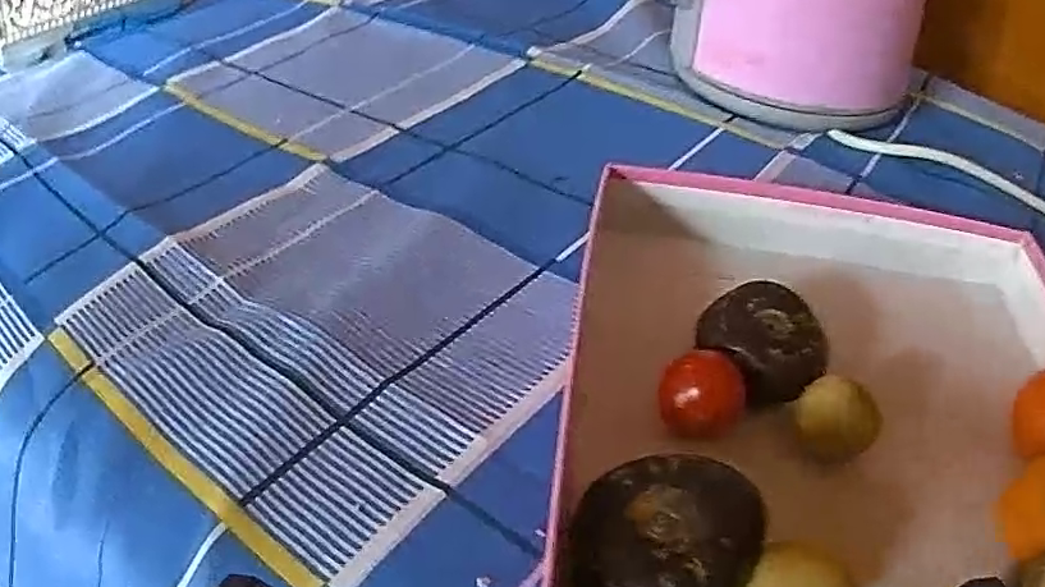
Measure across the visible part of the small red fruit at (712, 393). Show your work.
True span ≈ 2.6 cm
Edges: (658, 393), (745, 393)
Span in pixels = 745 − 658 = 87 px
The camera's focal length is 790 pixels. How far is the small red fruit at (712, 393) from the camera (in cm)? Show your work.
Distance from the camera = focal length × true span ÷ span in pixels = 790 × 2.6 ÷ 87 = 23.6 cm
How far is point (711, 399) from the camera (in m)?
0.229
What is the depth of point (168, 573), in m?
0.192
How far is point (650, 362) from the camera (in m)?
0.263
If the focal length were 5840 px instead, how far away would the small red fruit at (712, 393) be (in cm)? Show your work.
Distance from the camera = focal length × true span ÷ span in pixels = 5840 × 2.6 ÷ 87 = 174.5 cm
